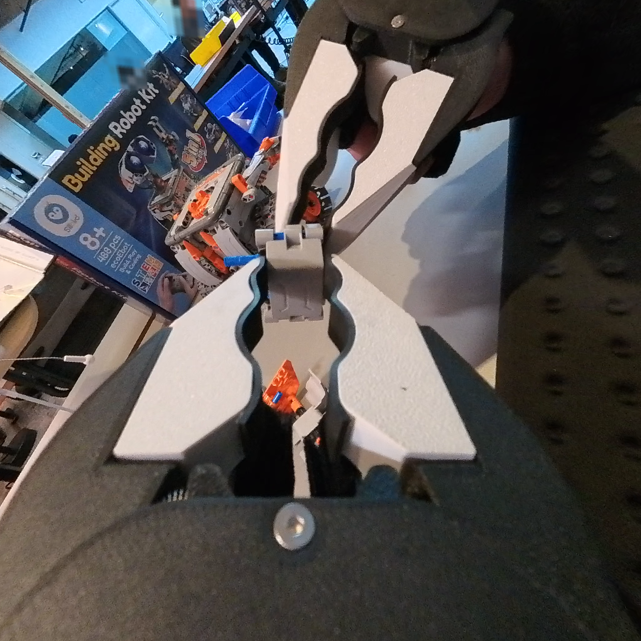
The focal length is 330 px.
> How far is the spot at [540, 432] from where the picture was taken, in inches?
6.5
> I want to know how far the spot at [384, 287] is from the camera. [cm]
28.7
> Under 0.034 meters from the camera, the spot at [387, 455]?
No
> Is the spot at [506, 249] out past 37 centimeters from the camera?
No
